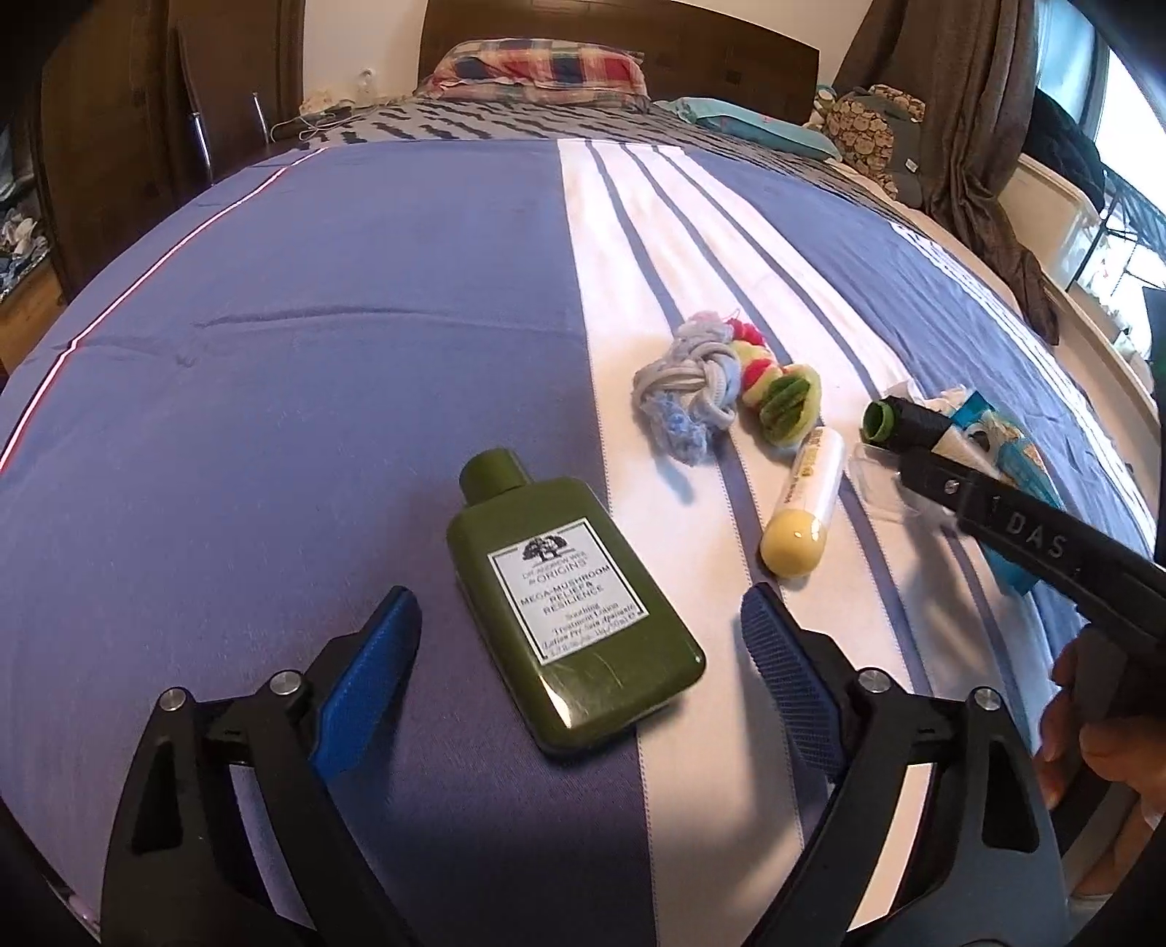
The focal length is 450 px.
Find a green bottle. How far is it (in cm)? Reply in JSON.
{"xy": [569, 604], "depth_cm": 9.4}
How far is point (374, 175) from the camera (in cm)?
36.6
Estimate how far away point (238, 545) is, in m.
0.112
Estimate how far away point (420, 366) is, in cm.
17.2
